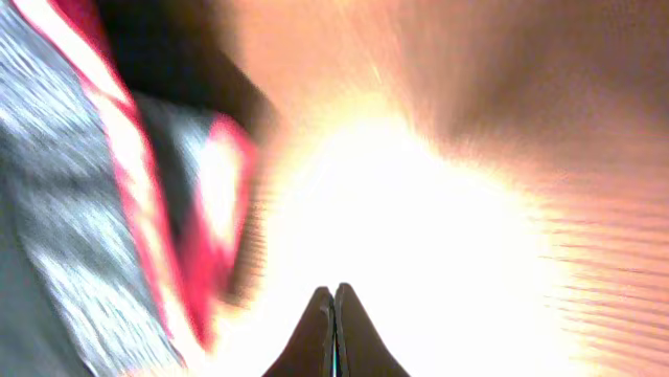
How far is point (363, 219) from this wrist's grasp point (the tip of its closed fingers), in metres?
0.08

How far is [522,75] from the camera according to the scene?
0.419 ft

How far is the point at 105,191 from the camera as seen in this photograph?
23.4 cm

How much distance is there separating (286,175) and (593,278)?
14.1cm

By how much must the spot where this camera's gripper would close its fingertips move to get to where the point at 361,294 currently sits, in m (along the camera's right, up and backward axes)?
(0.016, -0.021, -0.082)

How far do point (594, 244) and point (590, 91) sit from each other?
5.8 centimetres

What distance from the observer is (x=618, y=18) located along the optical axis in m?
0.11

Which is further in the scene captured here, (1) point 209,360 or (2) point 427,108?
(1) point 209,360

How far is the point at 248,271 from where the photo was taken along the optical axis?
0.665 ft

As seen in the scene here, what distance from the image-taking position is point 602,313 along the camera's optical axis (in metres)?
0.14

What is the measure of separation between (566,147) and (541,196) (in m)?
0.02

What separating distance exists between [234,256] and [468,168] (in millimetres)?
141

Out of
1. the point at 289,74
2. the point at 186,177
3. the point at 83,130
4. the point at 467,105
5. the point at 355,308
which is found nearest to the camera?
the point at 355,308

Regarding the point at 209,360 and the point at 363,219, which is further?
the point at 209,360

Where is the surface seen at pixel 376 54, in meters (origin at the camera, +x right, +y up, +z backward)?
(0.020, 0.057, -0.147)

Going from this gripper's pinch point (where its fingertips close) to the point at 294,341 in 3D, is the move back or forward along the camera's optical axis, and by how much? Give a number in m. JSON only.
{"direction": "back", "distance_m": 0.031}

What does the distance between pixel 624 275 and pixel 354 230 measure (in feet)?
0.36

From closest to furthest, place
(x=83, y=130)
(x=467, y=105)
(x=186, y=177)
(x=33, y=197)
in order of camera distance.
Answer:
1. (x=467, y=105)
2. (x=186, y=177)
3. (x=83, y=130)
4. (x=33, y=197)

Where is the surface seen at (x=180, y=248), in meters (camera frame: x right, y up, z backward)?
(-0.084, -0.034, -0.187)

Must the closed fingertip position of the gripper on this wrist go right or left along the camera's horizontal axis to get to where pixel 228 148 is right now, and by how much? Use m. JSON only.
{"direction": "left", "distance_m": 0.056}

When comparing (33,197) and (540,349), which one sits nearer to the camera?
(540,349)

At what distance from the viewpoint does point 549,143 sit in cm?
12.9

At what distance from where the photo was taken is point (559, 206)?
0.435 feet

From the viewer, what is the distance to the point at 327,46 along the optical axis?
154mm

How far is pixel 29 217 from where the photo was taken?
0.857 ft

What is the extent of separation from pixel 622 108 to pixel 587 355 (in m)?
0.10

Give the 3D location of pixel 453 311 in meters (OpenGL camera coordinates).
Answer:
(0.057, -0.059, -0.159)
